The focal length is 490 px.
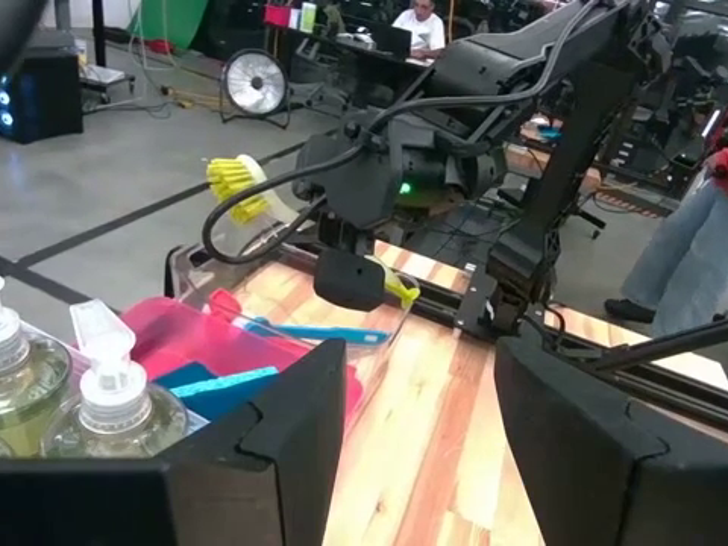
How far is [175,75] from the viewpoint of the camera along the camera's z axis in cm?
464.4

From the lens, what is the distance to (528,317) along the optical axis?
26.68 inches

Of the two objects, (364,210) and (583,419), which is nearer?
(583,419)

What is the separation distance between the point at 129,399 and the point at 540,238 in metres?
0.523

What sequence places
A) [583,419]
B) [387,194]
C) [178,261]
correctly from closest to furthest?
[583,419]
[387,194]
[178,261]

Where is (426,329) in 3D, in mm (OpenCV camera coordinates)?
(88, 79, 685)

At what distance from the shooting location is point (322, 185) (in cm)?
38.0

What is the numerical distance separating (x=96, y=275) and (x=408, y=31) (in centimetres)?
291.2

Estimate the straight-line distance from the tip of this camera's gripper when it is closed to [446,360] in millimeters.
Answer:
544

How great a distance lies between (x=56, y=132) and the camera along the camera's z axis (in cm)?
310.0

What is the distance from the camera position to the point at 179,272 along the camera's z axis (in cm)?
60.8

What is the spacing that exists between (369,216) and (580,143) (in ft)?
1.067

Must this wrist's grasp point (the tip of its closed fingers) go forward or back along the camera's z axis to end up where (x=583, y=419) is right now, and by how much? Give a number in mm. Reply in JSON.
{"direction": "back", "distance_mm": 41}

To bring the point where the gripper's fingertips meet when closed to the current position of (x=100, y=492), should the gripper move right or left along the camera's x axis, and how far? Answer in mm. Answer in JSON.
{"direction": "left", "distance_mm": 33}

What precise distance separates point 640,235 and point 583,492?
3.987 m

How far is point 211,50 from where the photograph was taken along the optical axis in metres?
5.029

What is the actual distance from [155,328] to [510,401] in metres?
0.527

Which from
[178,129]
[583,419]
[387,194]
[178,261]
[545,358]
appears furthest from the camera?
[178,129]

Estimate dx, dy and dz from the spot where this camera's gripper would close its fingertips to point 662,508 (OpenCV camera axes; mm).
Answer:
(19, 6, -57)

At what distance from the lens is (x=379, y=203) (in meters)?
0.345

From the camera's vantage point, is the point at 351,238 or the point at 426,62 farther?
the point at 426,62

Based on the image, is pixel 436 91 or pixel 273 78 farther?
pixel 273 78

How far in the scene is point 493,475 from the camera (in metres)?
0.489

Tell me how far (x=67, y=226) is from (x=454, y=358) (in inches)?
88.65

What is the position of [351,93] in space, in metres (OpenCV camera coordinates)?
(-0.111, -1.592, 4.361)

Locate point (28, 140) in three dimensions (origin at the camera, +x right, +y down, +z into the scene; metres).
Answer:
(-2.003, -0.793, 2.971)

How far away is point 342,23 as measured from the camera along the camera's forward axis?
3.981m
